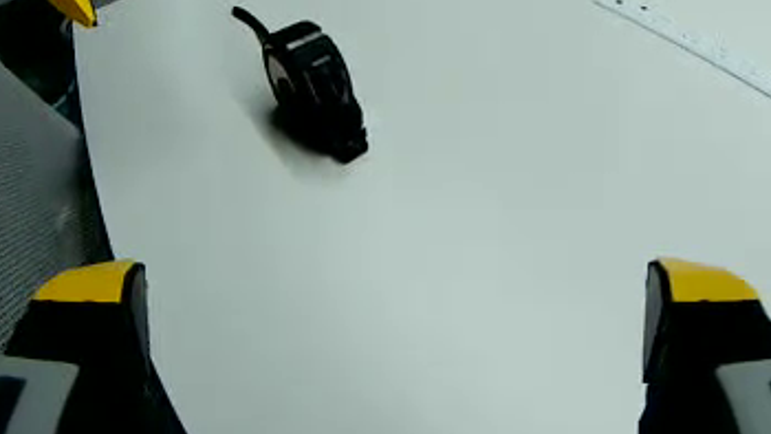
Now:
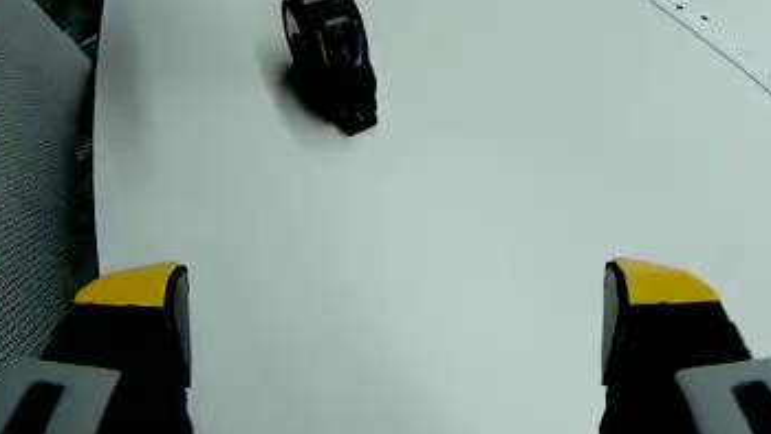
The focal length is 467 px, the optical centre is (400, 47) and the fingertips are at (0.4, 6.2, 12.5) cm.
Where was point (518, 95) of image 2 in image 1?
[491, 107]
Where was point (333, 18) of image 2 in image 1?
[317, 59]
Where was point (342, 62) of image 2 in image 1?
[332, 99]
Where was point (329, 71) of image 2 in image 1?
[320, 109]
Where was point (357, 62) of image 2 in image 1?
[345, 98]
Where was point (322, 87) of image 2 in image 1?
[314, 125]
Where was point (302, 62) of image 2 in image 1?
[290, 103]
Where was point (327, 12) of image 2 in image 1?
[311, 54]
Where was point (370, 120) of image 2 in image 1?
[362, 147]
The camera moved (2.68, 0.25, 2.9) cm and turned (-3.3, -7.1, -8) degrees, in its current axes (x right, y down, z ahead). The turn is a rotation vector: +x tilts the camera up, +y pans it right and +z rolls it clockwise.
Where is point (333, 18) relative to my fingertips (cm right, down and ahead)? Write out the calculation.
Same point in image 1: (317, 59)
Lens distortion: small
With the camera's turn undone = (317, 59) rotated by (3.3, 7.1, 8) degrees = (377, 25)
Shift in x = 377 − 333 = 44 px
Pixels from centre = 377 − 400 = -23 px
Depth = (focal length × move right − pixels from centre × move ahead) ÷ shift = (467 × 2.68 − (-23) × 2.9) ÷ 44 = (1251.56 − (-66.7)) ÷ 44 = 1318.26 ÷ 44 = 30.0 cm
Right of the camera = (x − centre x) × depth ÷ focal length = (333 − 400) × 30.0 ÷ 467 = -4.3 cm
Down from the camera = (y − centre y) × depth ÷ focal length = (18 − 47) × 30.0 ÷ 467 = -1.9 cm
Offset = (right, down, depth) − fingertips = (-4.3, -1.9, 30.0) − (0.4, 6.2, 12.5) = (-4.7, -8.1, 17.5) cm
Is that point where the fingertips would close? no
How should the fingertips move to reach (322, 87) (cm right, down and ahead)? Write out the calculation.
Same point in image 1: (314, 125)
Lens distortion: small
With the camera's turn undone = (314, 125) rotated by (3.3, 7.1, 8) degrees = (365, 88)
Shift in x = 365 − 322 = 43 px
Pixels from centre = 365 − 400 = -35 px
Depth = (focal length × move right − pixels from centre × move ahead) ÷ shift = (467 × 2.68 − (-35) × 2.9) ÷ 43 = (1251.56 − (-101.5)) ÷ 43 = 1353.06 ÷ 43 = 31.5 cm
Right of the camera = (x − centre x) × depth ÷ focal length = (322 − 400) × 31.5 ÷ 467 = -5.3 cm
Down from the camera = (y − centre y) × depth ÷ focal length = (87 − 47) × 31.5 ÷ 467 = 2.7 cm
Offset = (right, down, depth) − fingertips = (-5.3, 2.7, 31.5) − (0.4, 6.2, 12.5) = (-5.7, -3.5, 19.0) cm
Is that point where the fingertips would close? no
